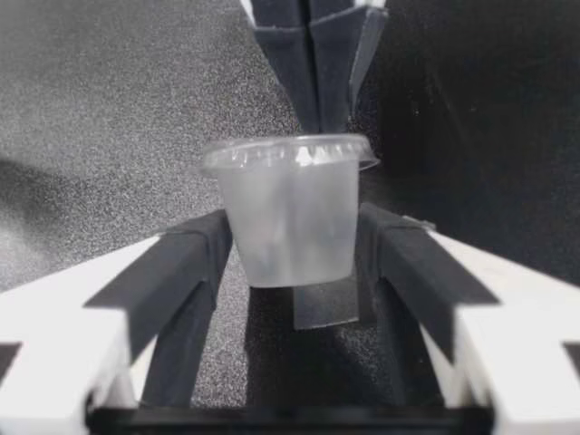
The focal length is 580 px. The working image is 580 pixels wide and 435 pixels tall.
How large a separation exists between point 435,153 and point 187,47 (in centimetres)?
9.9

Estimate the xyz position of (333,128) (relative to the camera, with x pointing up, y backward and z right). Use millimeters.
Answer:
(24, -144, 12)

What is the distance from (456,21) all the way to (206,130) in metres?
0.09

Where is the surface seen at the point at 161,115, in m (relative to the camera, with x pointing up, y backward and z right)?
(0.038, -0.199, -0.043)

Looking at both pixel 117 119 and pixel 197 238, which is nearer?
pixel 197 238

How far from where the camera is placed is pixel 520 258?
0.14 m

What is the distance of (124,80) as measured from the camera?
0.21 m

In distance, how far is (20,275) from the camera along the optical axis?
198 millimetres

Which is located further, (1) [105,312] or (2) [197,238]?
(2) [197,238]

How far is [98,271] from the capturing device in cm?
8.4

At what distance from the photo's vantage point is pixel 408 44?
0.17m

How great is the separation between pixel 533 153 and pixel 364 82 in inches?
2.13

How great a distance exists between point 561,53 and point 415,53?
4.0 cm

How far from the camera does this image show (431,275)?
7.9 centimetres

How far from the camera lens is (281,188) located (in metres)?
0.11

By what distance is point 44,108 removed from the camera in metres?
0.22

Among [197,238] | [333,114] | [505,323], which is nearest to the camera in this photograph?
[505,323]

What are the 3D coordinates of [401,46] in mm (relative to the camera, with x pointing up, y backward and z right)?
(55, -176, 35)

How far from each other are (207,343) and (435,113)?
0.304 ft

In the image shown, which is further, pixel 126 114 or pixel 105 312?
pixel 126 114

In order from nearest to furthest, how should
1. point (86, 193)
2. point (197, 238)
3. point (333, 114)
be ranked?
point (197, 238)
point (333, 114)
point (86, 193)

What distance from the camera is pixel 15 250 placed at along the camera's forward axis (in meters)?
0.20
